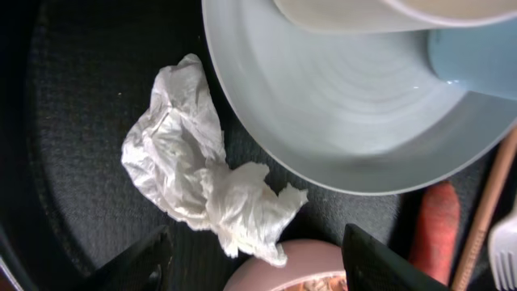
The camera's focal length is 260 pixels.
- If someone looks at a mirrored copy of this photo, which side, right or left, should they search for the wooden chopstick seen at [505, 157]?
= left
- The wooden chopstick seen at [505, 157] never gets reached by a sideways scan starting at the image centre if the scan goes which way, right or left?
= left
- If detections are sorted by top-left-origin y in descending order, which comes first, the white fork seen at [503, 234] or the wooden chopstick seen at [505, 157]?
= the white fork
